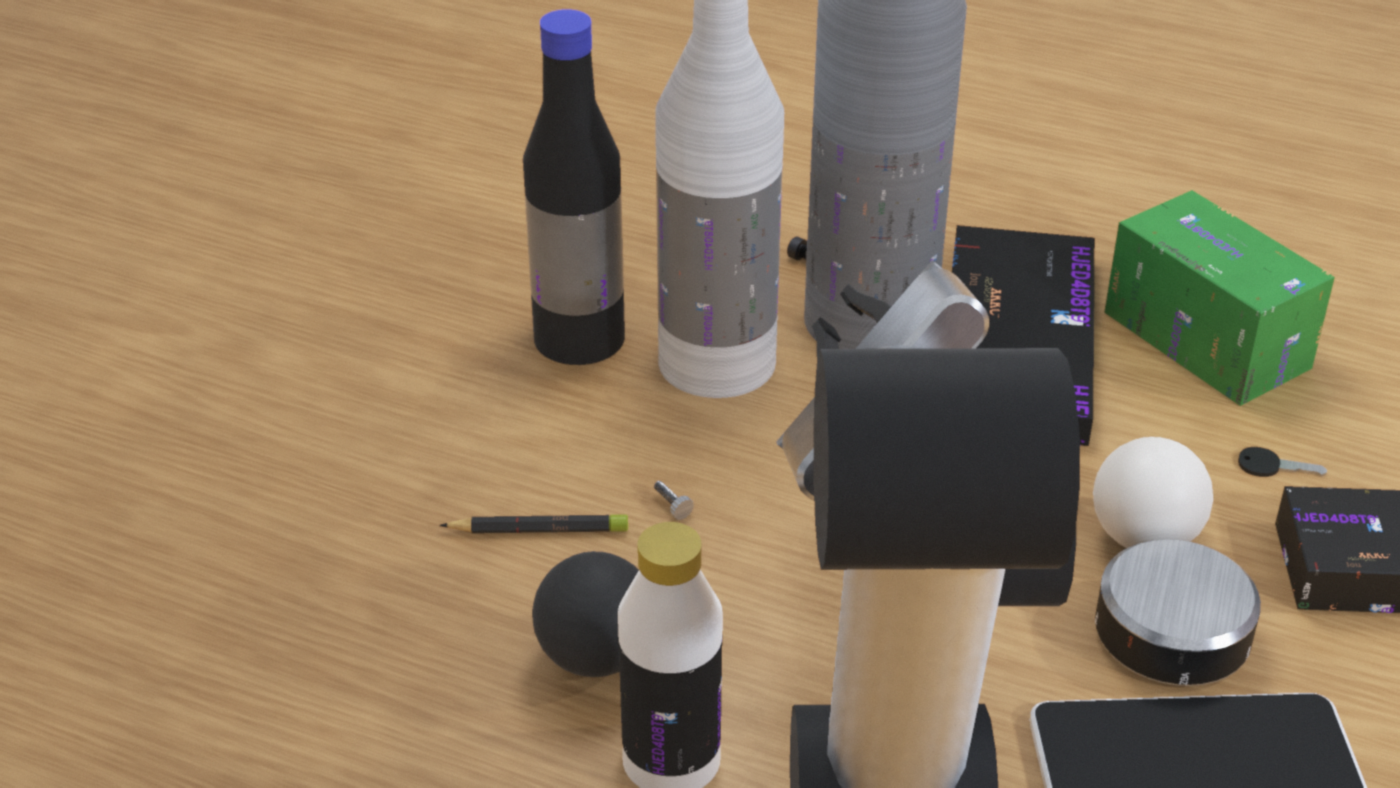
Question: For this image, determine the depth of the bottle @ (670, 664). In m, please.
Answer: 0.943m.

Question: How far from the camera would you say the key @ (1272, 463) is in m?
Answer: 1.200m.

Question: Which of the spot at pixel (1303, 729) and the box @ (1217, 296) is at the front, depth-wise?
Answer: The spot at pixel (1303, 729).

Question: what's the real distance the spot at pixel (590, 462) to the key @ (1272, 463)
In m, please.
Answer: 0.413m.

Question: What depth does the camera see the spot at pixel (590, 462) at in m?
Answer: 1.204m.

